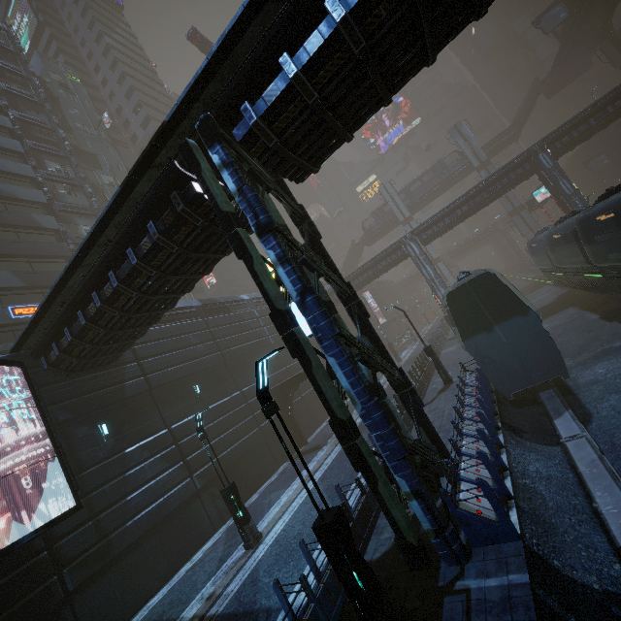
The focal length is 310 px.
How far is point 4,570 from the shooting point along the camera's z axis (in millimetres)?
10375

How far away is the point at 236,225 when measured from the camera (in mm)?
8047

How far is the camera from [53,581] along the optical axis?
1105 cm

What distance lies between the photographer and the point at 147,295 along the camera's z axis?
11.2 m

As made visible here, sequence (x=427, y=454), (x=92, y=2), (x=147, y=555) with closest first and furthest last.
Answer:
(x=427, y=454) < (x=147, y=555) < (x=92, y=2)

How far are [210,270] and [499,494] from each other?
1154cm

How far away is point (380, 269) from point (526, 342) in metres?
25.3

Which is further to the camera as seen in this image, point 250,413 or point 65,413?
point 250,413

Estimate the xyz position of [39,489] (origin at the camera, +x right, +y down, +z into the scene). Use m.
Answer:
(-10.59, 6.99, 12.12)

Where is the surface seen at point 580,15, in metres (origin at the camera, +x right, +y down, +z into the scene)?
(30.41, -33.25, 34.94)

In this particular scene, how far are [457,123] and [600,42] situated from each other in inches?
687

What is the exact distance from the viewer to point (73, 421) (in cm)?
1406

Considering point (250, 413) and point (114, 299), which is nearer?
point (114, 299)

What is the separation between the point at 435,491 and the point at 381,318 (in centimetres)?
4704

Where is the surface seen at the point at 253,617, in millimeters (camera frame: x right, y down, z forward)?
(-1531, 8283, 8375)

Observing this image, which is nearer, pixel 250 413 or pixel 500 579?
pixel 500 579

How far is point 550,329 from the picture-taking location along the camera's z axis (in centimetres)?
2150

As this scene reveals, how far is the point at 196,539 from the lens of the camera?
15375 mm

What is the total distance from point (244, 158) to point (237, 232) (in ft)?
7.74

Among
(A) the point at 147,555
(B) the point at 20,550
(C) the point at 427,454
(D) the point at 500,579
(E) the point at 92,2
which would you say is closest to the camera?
(D) the point at 500,579

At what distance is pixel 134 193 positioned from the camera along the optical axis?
9312 mm

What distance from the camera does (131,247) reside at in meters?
10.0

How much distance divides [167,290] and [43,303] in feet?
15.1
